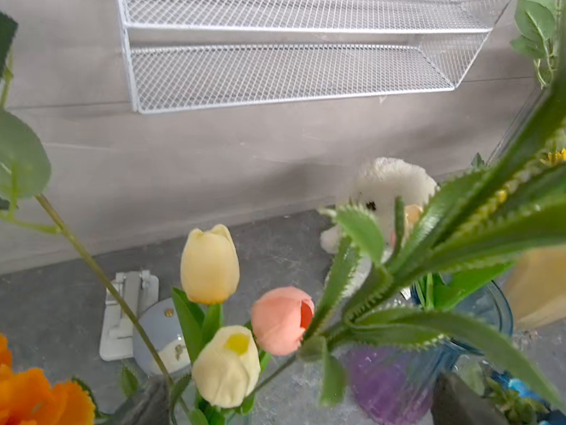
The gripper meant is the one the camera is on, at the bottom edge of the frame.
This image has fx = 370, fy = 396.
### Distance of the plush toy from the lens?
476 mm

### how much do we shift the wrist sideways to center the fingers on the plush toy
Right by 112 mm

